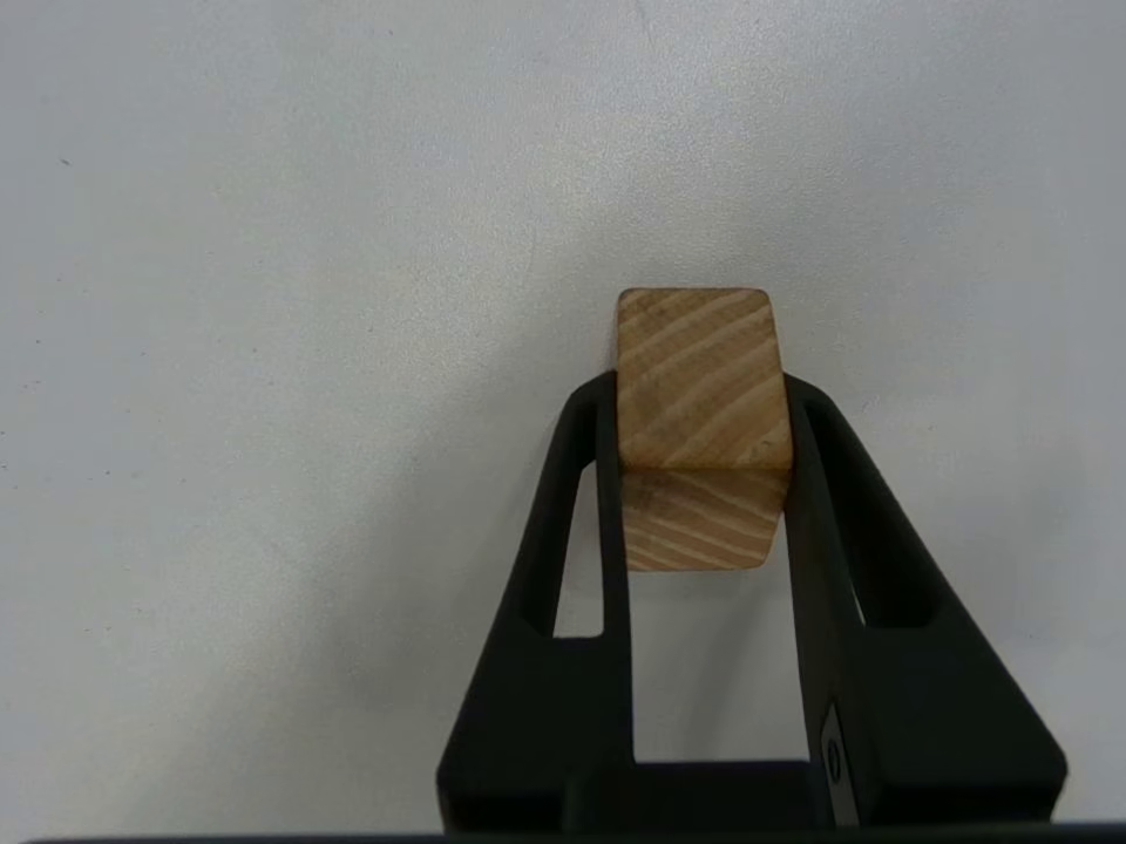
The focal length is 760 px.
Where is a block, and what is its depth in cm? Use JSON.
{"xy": [701, 396], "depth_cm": 10.5}
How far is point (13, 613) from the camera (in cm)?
13.2
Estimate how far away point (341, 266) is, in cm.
12.3
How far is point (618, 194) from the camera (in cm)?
12.2
